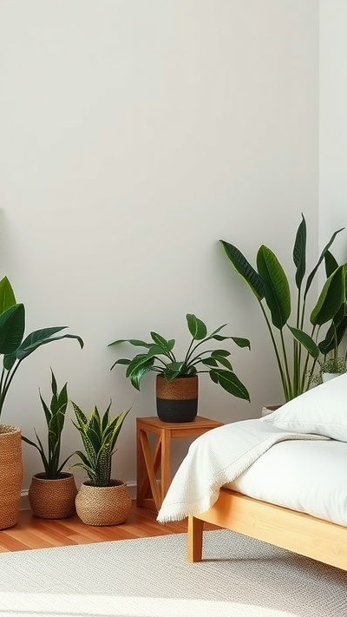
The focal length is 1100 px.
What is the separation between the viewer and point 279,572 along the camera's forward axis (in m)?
3.99

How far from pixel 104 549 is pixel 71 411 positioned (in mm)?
927

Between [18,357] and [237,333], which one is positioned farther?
[237,333]

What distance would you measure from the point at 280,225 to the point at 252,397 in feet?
2.90

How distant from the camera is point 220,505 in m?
3.98

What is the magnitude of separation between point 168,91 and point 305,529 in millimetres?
2470

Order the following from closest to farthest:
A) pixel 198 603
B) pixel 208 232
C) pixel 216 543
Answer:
pixel 198 603, pixel 216 543, pixel 208 232

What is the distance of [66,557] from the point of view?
13.8 feet

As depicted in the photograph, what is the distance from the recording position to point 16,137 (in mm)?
4890

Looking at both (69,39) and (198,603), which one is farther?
(69,39)

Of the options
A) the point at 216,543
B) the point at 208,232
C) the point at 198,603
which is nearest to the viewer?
the point at 198,603

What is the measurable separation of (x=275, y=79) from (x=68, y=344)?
1726 millimetres

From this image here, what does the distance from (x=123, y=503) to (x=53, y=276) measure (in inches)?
42.2

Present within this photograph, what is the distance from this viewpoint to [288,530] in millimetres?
3641

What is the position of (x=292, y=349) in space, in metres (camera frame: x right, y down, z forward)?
(0.61, 0.21, 5.63)

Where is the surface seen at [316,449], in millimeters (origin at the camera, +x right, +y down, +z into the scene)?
(481, 476, 3712)

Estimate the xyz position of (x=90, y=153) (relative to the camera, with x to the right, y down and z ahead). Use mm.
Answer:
(-384, -719, 5053)

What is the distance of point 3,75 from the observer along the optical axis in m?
4.85

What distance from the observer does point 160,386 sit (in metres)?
4.99

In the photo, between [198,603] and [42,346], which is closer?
[198,603]

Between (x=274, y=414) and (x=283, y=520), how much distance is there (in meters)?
0.61

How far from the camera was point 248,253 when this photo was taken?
5500mm

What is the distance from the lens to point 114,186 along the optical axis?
512cm
